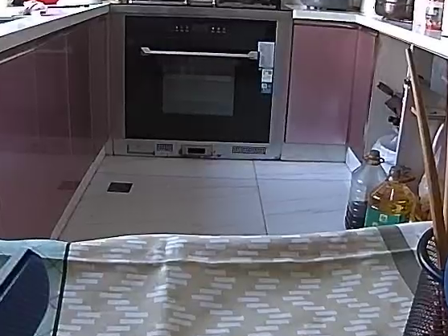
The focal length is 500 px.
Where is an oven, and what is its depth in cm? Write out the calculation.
Location: (200, 80)
Edge pixels: (117, 78), (287, 85)
Size in the image = √((287 − 117)² + (85 − 78)²) = 170 px
True size ≈ 85.3 cm
Depth = focal length × true size ÷ size in the image = 500 × 85.3 ÷ 170 = 250.9 cm
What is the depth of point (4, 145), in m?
1.16
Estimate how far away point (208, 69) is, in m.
2.46
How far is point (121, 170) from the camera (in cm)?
236.3
